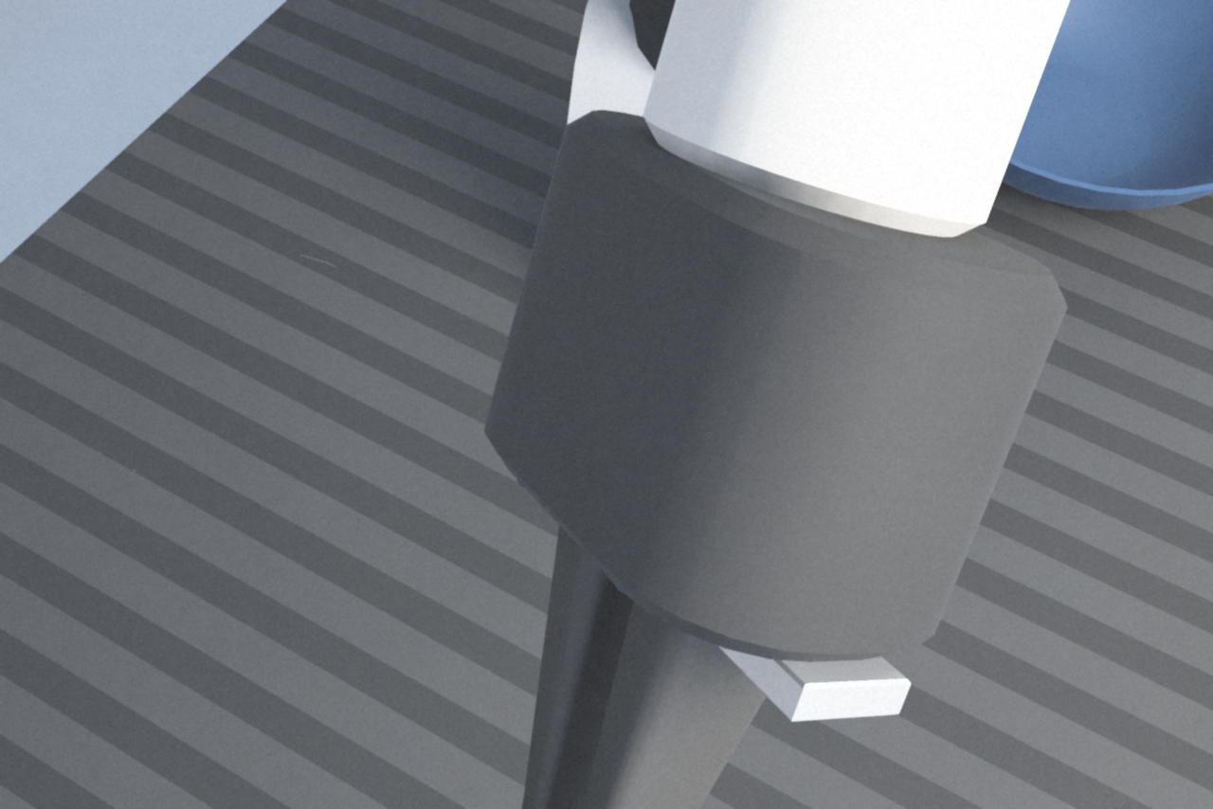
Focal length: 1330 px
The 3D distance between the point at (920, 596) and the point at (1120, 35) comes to 55.4 centimeters.
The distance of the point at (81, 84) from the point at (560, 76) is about 119.8 centimeters.
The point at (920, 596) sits 18.5 centimeters from the camera.
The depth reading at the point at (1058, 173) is 61.3 centimeters.
